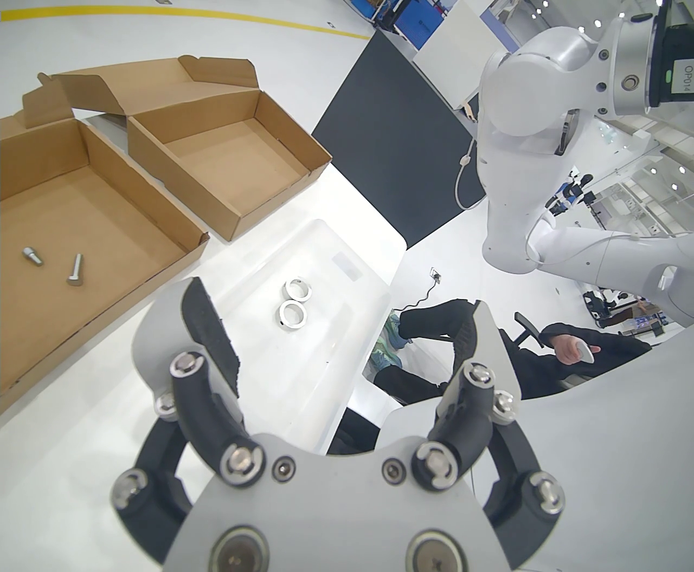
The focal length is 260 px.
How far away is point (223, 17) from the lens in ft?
6.407

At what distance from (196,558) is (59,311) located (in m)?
0.362

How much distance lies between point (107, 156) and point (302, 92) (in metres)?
2.511

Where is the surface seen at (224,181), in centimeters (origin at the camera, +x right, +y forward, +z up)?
(-21.0, 47.1, 19.9)

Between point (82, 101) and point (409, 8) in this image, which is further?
point (409, 8)

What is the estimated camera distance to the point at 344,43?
3.478m

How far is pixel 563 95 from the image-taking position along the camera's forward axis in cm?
20.0

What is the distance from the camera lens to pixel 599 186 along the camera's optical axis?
4981 millimetres

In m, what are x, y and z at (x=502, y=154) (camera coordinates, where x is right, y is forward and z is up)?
(0.191, 0.291, 0.157)

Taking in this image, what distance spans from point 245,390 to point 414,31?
7401 millimetres

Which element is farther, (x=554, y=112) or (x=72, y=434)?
(x=72, y=434)

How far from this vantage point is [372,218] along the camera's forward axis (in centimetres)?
70.8

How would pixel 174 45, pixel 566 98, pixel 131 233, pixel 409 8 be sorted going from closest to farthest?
pixel 566 98 → pixel 131 233 → pixel 174 45 → pixel 409 8

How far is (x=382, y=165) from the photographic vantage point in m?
1.142

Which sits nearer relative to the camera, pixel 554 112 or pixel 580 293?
pixel 554 112

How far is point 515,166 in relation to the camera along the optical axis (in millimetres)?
293

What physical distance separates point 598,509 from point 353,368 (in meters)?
0.291

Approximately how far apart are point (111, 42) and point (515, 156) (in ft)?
6.848

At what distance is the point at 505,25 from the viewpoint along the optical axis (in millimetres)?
4954

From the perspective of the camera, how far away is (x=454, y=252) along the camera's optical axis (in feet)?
9.125

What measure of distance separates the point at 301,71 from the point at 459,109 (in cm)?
212.6

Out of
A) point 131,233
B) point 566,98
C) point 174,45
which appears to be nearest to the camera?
point 566,98

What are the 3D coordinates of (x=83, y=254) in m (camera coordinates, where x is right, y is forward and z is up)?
(-0.315, 0.302, 0.043)
